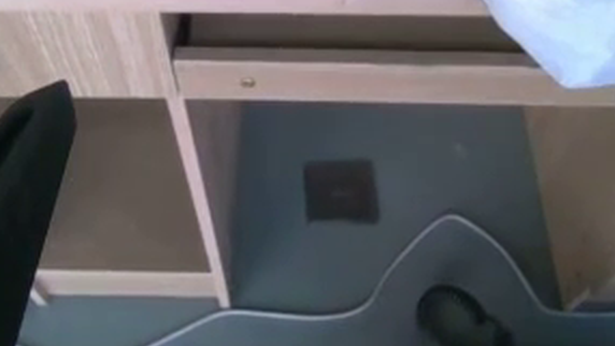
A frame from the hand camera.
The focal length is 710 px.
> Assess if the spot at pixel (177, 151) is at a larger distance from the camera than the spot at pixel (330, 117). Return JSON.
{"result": false}
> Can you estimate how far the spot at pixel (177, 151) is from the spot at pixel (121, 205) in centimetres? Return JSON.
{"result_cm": 11.5}
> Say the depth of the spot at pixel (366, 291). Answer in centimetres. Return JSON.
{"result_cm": 107.6}
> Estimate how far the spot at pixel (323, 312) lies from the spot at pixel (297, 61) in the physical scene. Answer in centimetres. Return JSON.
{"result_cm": 60.1}
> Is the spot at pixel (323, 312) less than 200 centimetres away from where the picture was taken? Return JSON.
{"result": true}
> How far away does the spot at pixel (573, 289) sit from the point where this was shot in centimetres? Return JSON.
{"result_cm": 103.7}
